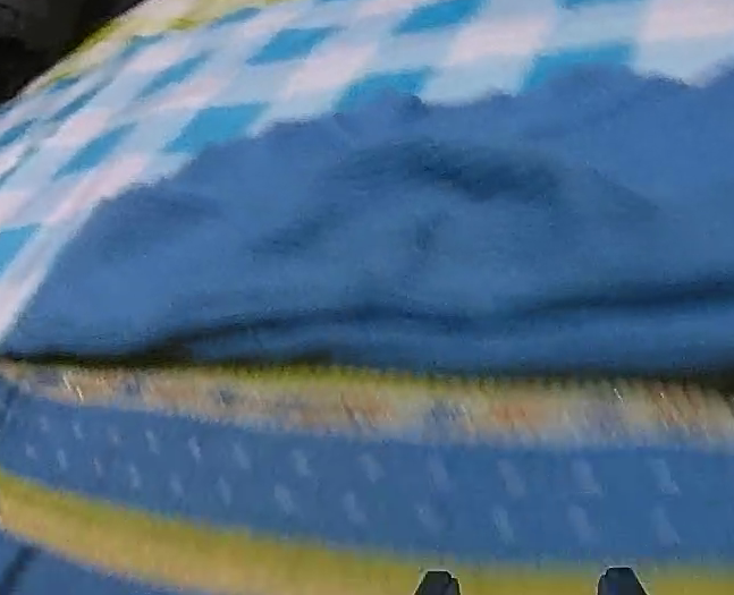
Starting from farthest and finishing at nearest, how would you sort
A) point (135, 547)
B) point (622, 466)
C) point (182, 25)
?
1. point (182, 25)
2. point (135, 547)
3. point (622, 466)

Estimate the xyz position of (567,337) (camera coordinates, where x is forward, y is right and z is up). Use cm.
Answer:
(23.2, 5.6, -1.1)

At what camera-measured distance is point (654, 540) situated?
0.187 meters

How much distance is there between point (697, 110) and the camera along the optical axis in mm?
311

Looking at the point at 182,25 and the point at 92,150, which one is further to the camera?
the point at 182,25

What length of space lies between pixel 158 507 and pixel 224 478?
0.026 metres

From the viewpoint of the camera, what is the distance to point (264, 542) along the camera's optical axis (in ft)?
0.778

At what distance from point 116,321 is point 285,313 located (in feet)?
0.272

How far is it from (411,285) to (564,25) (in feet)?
0.864

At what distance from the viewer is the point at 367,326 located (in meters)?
0.267

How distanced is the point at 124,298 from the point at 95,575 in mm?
119

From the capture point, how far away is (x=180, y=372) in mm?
309

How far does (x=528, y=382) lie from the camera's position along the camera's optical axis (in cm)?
23.9

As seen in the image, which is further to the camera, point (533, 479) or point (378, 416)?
point (378, 416)

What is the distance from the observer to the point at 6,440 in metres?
0.329

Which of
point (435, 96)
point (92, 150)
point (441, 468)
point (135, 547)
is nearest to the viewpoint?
point (441, 468)

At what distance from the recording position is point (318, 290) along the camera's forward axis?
0.280 metres

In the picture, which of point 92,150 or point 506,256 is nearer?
point 506,256

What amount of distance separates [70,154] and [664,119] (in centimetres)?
43.1

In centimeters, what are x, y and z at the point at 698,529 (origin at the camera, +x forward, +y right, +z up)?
(18.4, 7.7, -5.4)

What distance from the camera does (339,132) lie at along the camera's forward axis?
0.410 metres

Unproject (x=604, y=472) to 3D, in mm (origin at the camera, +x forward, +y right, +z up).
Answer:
(207, 60, -44)

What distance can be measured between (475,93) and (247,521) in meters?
0.263
